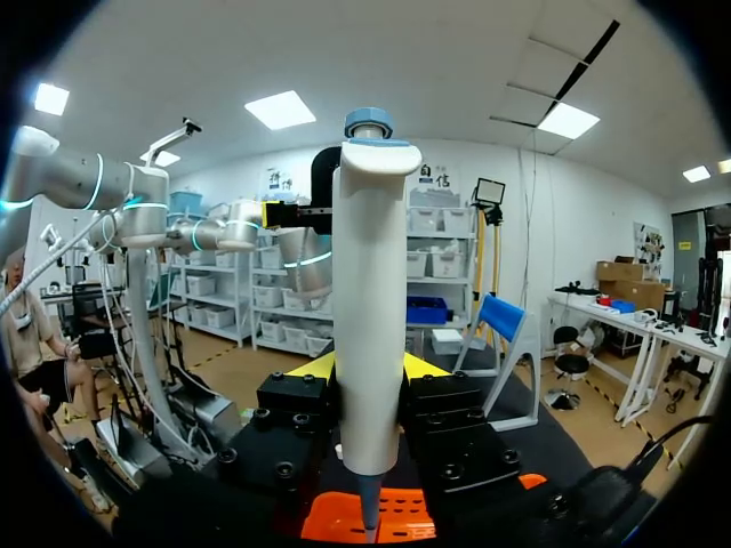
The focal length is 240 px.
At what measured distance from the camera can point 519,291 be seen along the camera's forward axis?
249.1cm

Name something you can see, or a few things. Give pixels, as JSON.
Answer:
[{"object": "pipette", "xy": [368, 275]}]

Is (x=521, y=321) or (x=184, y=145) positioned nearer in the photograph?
(x=521, y=321)

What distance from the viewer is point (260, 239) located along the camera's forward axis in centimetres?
286.3

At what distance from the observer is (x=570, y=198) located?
7.655ft

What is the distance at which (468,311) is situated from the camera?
8.050ft

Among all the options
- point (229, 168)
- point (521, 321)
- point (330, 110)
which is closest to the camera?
point (521, 321)

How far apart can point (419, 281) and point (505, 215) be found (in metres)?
1.432

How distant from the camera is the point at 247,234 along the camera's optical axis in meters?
0.743

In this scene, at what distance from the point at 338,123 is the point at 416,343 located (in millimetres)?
2487

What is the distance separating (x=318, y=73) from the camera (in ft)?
4.928

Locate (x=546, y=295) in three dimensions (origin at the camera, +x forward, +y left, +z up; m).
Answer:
(2.429, -2.216, -0.359)

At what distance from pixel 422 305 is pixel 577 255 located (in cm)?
230.0

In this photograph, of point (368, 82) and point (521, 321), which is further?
point (368, 82)

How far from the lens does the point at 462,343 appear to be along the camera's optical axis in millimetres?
855

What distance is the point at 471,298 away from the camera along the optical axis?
248.5 centimetres

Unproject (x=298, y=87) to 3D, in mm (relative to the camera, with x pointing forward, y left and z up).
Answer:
(1673, 650, 1628)

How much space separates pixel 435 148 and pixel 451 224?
116.1 cm
